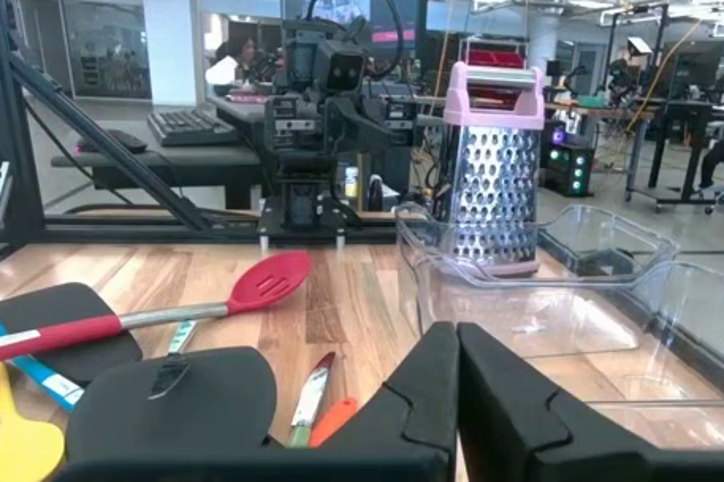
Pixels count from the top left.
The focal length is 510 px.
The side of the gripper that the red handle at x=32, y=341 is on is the left.
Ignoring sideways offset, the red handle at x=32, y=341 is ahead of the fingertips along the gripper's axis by 9.3 inches.
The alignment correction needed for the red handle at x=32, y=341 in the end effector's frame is 11.5 inches left and 5.4 inches down.
